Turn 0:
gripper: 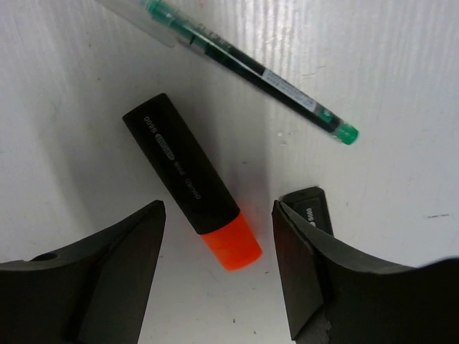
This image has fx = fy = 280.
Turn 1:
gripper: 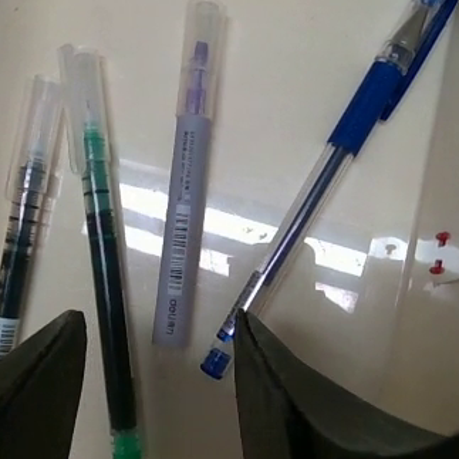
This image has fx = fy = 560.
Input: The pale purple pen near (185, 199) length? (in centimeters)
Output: 11.8
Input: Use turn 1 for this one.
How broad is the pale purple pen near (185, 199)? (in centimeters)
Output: 1.3
